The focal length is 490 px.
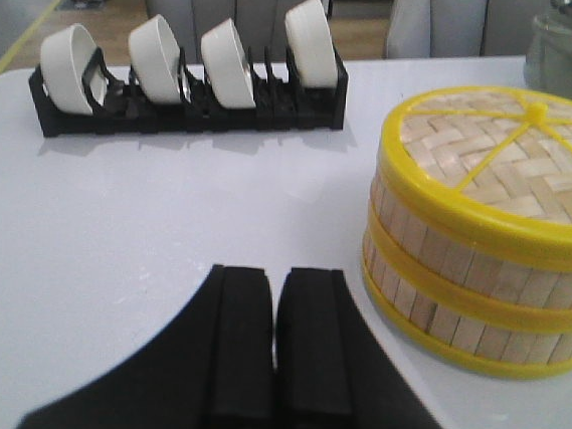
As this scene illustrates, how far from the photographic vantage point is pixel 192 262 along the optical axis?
0.477 m

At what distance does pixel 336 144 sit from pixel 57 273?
0.375m

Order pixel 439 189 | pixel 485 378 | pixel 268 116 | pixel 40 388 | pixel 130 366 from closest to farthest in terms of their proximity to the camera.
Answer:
pixel 130 366
pixel 439 189
pixel 40 388
pixel 485 378
pixel 268 116

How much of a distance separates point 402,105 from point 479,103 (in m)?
0.062

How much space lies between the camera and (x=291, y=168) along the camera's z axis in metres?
0.612

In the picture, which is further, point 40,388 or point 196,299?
point 40,388

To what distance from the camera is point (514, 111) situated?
39.7 cm

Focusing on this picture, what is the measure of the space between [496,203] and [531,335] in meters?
0.106

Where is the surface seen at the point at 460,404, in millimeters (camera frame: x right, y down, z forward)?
(130, 141, 378)

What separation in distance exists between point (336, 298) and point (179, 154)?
0.552m

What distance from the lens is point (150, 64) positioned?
0.614 metres

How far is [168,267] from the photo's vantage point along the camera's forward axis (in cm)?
47.0

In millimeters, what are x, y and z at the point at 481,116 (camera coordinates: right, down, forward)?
(156, -79, 396)

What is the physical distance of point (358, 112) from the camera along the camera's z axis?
730mm

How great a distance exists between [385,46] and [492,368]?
0.710m

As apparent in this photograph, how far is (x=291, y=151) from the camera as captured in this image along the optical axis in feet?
2.108

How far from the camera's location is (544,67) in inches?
27.90

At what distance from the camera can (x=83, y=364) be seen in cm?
38.8

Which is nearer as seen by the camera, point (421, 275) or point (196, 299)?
point (196, 299)

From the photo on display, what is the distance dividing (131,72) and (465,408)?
1.894ft

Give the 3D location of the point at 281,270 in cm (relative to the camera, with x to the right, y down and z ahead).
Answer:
(-0.4, 5.4, 47.5)

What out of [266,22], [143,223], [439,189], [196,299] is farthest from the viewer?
[266,22]

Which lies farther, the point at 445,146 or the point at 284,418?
the point at 445,146
